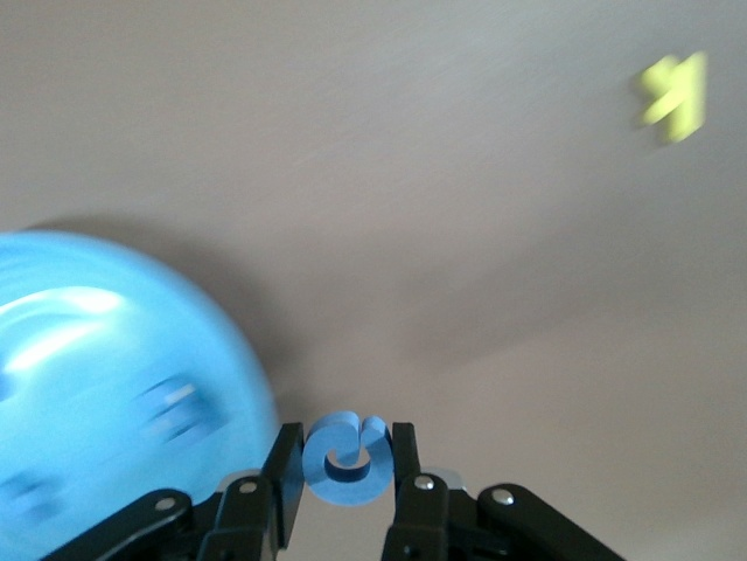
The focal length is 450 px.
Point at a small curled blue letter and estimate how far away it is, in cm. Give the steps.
Pixel: (347, 461)
Edge pixels: (348, 411), (348, 505)
Size in pixels = 505 - 411 = 94 px
Real size ≈ 3.0 cm
Depth = focal length × real size / size in pixels = 450 × 3.0 / 94 = 14.4 cm
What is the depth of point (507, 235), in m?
0.223
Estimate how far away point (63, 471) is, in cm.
23.4
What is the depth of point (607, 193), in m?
0.220
